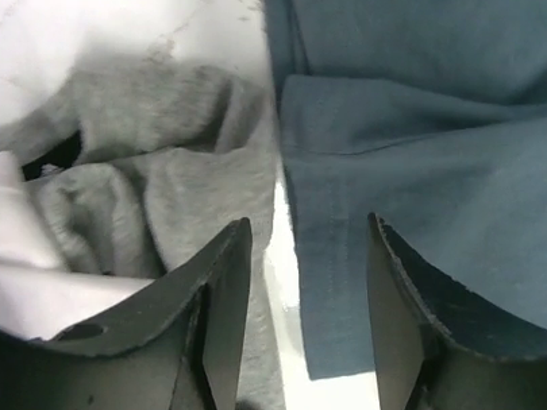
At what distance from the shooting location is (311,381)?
0.853ft

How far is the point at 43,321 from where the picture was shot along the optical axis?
0.641 feet

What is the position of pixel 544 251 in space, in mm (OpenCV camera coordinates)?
(120, 21, 228)

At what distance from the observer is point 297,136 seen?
196mm

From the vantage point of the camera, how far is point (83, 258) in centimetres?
19.4

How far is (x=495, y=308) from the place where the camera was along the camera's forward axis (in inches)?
3.45

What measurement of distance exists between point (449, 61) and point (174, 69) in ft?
0.337

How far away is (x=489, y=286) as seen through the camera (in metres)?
0.235

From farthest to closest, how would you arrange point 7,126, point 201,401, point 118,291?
point 7,126 > point 118,291 > point 201,401

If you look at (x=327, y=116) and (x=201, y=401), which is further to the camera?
(x=327, y=116)

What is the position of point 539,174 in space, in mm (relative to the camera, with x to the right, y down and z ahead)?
(111, -13, 213)

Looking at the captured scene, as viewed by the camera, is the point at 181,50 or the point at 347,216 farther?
the point at 347,216

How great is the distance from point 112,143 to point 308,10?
0.086 meters

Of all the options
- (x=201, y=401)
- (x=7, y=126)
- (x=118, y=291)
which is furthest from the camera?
(x=7, y=126)

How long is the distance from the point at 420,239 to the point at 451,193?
0.078 ft

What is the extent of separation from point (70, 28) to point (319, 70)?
0.304 ft

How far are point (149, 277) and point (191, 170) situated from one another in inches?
1.91

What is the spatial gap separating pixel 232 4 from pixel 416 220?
0.374 feet

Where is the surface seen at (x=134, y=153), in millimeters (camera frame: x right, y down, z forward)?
(-51, -20, 200)

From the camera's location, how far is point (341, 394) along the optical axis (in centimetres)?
26.3

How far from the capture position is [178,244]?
0.597 ft

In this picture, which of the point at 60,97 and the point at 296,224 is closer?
the point at 60,97

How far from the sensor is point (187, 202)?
174 millimetres
